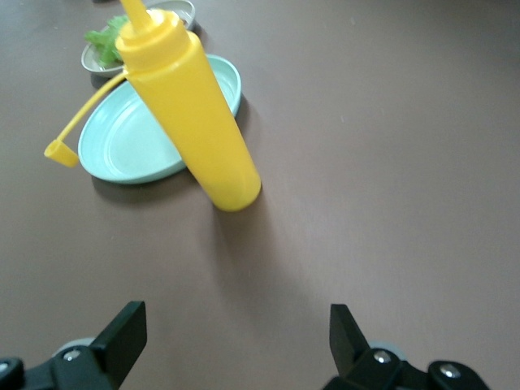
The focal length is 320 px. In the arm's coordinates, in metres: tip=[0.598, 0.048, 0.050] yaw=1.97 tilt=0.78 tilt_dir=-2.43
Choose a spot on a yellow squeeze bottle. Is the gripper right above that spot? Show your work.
Yellow squeeze bottle: pixel (168, 71)
Spot straight below the gripper: (268, 332)
Offset right in the picture ≈ -0.014 m
Offset up in the picture ≈ 0.104 m
Picture right, in the arm's axes = (cos(yaw), sin(yaw)) = (cos(1.97), sin(1.97)) = (-0.389, 0.921)
Picture up, in the arm's axes = (-sin(yaw), cos(yaw)) = (-0.921, -0.389)
Move = offset right × picture right + offset up × picture up = -0.014 × (-0.389, 0.921) + 0.104 × (-0.921, -0.389) = (-0.090, -0.053) m
Goal = tip + move = (0.598, 0.048) + (-0.090, -0.053) = (0.508, -0.005) m
Distance to move = √((-0.090)² + (-0.053)²) = 0.104 m
Lined up (within 0.02 m)? 0.104 ≥ 0.02, so no
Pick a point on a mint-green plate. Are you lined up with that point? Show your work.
Mint-green plate: pixel (125, 148)
Spot straight below the gripper: (268, 332)
Offset right in the picture ≈ -0.164 m
Offset up in the picture ≈ 0.209 m
Picture right, in the arm's axes = (cos(yaw), sin(yaw)) = (cos(1.97), sin(1.97)) = (-0.389, 0.921)
Picture up, in the arm's axes = (-sin(yaw), cos(yaw)) = (-0.921, -0.389)
Move = offset right × picture right + offset up × picture up = -0.164 × (-0.389, 0.921) + 0.209 × (-0.921, -0.389) = (-0.129, -0.232) m
Goal = tip + move = (0.598, 0.048) + (-0.129, -0.232) = (0.469, -0.184) m
Distance to move = √((-0.129)² + (-0.232)²) = 0.265 m
Lined up (within 0.02 m)? 0.265 ≥ 0.02, so no
